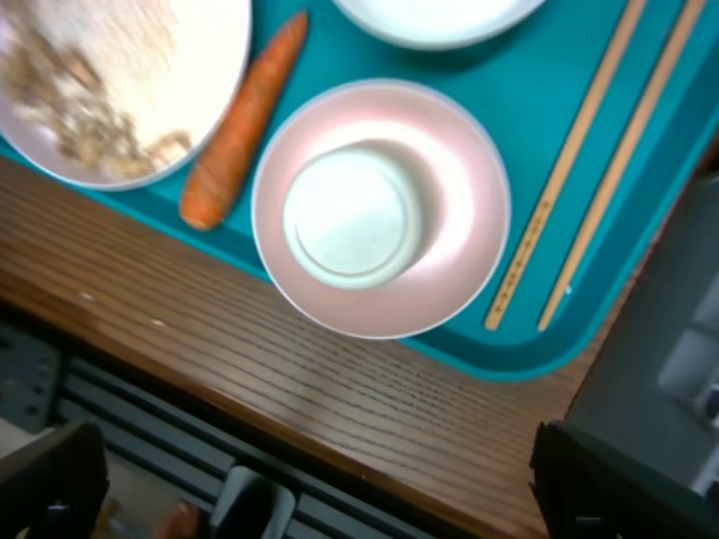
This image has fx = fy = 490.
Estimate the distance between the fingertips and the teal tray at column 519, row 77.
8.8 inches
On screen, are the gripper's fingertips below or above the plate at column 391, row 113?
below
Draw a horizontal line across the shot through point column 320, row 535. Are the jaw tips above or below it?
above
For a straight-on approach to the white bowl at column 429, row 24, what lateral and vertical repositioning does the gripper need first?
1.9 inches right, 3.2 inches up
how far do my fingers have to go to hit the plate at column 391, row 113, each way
1.3 inches right, 1.7 inches up, 6.2 inches forward
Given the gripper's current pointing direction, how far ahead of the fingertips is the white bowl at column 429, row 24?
6.6 inches
